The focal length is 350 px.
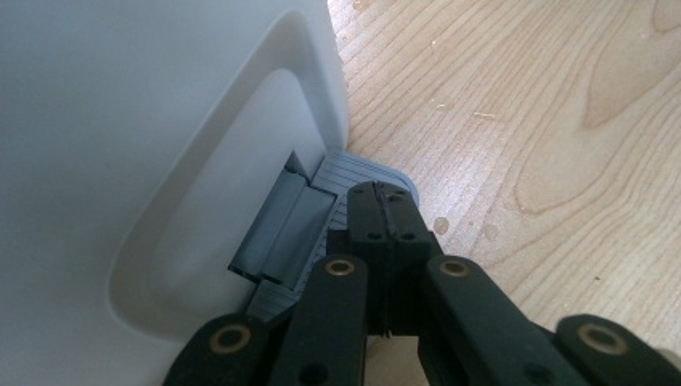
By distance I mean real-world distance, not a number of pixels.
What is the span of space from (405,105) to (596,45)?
0.276 feet

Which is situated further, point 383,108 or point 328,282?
point 383,108

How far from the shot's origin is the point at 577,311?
0.342ft

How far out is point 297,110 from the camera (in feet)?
0.34

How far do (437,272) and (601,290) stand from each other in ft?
0.24

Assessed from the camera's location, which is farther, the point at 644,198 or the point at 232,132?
the point at 644,198

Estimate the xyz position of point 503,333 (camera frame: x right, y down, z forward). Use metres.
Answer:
(0.025, 0.021, 0.053)

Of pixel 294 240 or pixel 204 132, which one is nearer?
pixel 204 132

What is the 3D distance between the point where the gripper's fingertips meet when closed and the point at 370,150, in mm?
37

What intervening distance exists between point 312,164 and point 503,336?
8.5 cm

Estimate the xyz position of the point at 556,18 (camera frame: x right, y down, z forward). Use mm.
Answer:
(98, -79, 157)

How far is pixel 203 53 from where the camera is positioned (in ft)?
0.18

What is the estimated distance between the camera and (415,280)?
0.252 ft

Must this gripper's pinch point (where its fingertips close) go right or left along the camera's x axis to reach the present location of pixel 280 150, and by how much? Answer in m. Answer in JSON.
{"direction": "left", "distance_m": 0.027}

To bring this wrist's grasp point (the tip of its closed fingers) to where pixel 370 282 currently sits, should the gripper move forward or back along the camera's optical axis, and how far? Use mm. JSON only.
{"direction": "back", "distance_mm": 36}

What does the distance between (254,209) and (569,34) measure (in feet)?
0.50

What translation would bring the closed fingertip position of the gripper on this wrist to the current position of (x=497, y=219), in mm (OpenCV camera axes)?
(45, 2, 7)

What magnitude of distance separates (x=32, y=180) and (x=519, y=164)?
0.14 m

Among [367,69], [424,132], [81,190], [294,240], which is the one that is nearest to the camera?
[81,190]

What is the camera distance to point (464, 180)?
0.424 feet

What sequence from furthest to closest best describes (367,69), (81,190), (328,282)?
(367,69) → (328,282) → (81,190)

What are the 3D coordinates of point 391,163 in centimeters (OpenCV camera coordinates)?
(2.0, -1.2, 13.7)

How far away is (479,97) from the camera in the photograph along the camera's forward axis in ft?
0.47

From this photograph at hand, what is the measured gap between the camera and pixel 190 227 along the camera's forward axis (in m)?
0.08

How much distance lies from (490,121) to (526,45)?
0.148 ft

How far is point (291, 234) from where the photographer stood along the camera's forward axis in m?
0.11

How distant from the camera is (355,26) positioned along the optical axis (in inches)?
6.99
